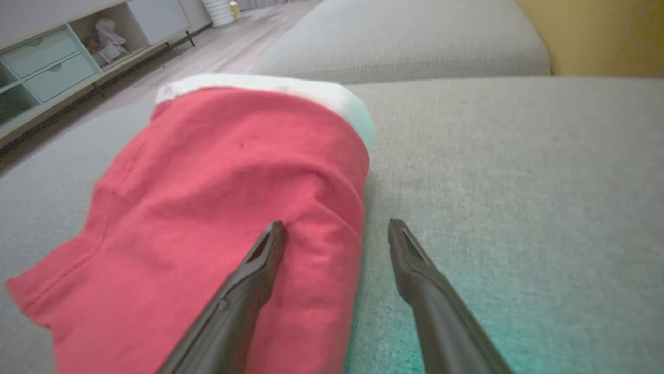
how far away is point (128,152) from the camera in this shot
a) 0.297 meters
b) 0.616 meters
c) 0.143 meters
c) 0.143 meters
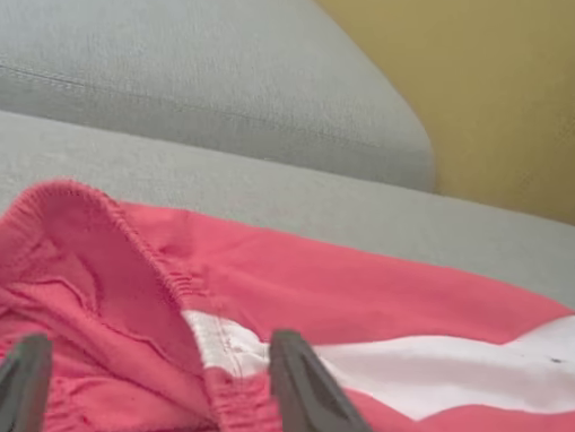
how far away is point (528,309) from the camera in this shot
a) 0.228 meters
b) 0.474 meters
a) 0.228 meters
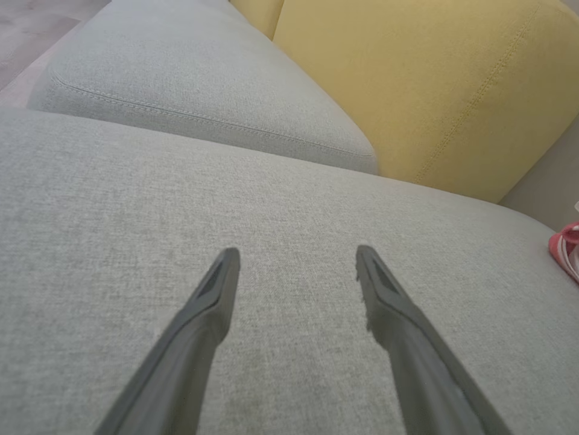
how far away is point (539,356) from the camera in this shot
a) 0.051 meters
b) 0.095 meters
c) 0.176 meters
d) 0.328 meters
c) 0.176 meters
